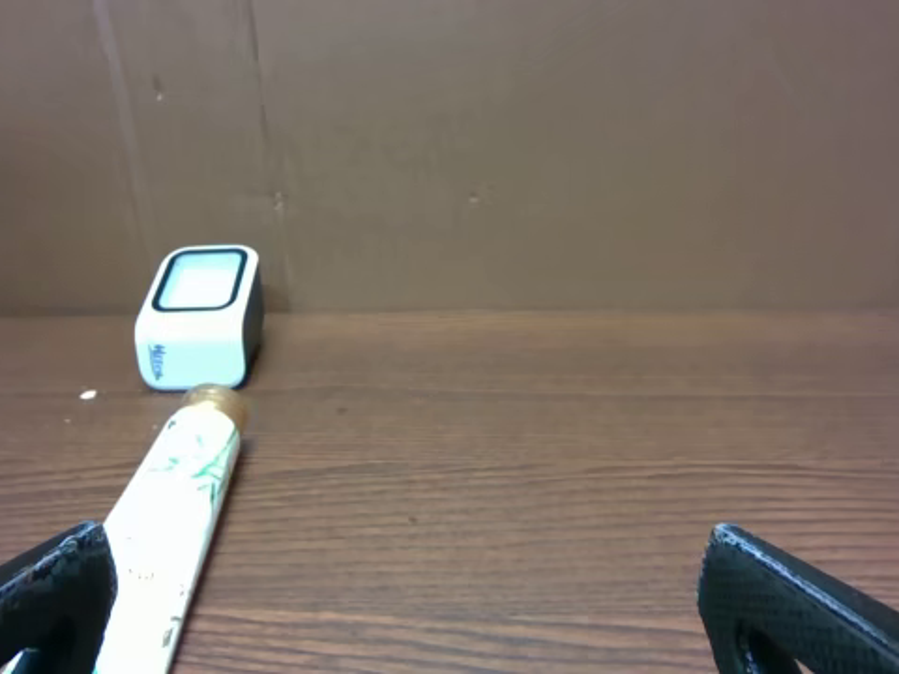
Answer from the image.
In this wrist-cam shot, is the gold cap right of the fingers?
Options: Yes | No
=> No
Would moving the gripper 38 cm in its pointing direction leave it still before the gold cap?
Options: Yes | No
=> No
